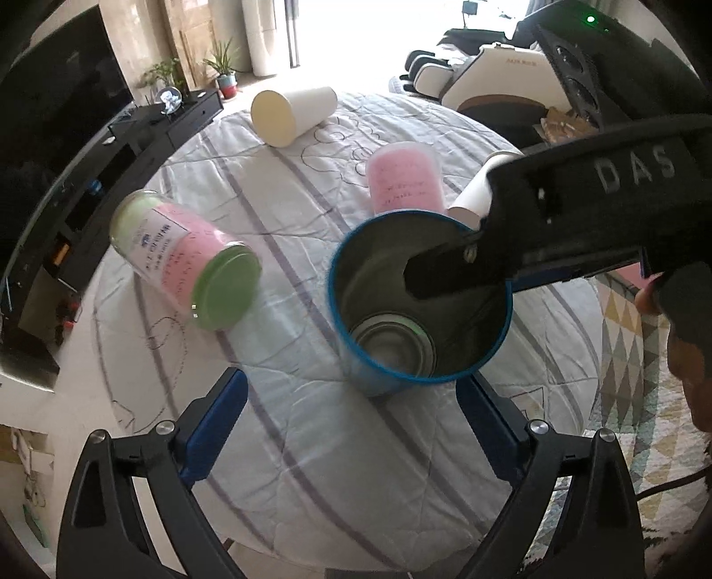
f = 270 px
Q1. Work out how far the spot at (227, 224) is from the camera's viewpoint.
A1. 22.5 centimeters.

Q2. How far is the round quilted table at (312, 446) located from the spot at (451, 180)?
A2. 27.2 centimeters.

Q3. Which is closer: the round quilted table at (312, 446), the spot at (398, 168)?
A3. The round quilted table at (312, 446).

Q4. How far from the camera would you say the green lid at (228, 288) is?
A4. 16.1 centimeters.

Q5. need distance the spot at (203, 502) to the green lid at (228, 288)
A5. 15.7 centimeters.

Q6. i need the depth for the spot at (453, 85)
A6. 110.0 centimeters.

